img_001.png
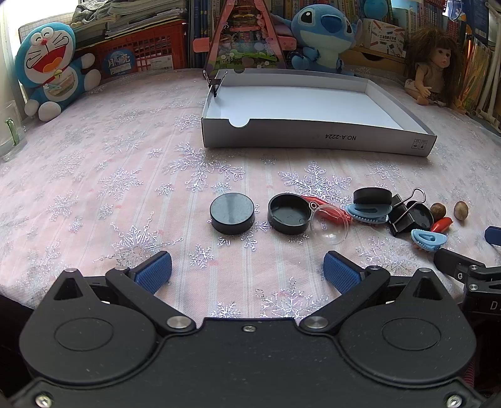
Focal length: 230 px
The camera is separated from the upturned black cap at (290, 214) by 173 mm.
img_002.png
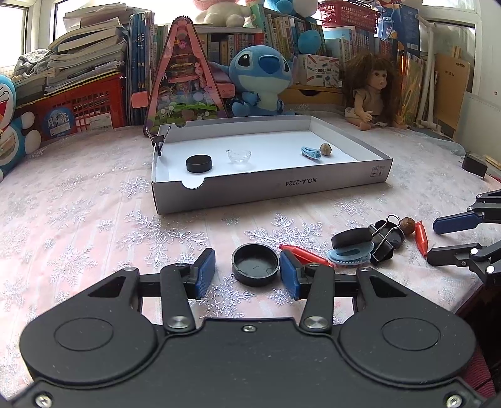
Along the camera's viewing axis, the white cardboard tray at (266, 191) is 232 mm out.
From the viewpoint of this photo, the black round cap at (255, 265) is 157 mm away.
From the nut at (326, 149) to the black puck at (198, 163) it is 195 mm.
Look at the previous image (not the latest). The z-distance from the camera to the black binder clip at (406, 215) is 161 mm.
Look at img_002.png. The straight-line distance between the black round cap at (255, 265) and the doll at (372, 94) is 626 mm.
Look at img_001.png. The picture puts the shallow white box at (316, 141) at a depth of 236 mm.
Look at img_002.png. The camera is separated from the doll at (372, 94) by 550 mm.
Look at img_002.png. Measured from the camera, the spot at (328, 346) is 48 mm away.
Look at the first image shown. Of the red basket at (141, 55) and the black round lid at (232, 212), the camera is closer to the black round lid.
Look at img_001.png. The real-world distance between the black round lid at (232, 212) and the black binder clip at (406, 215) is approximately 141 mm.
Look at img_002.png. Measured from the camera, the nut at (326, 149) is 344 mm away.
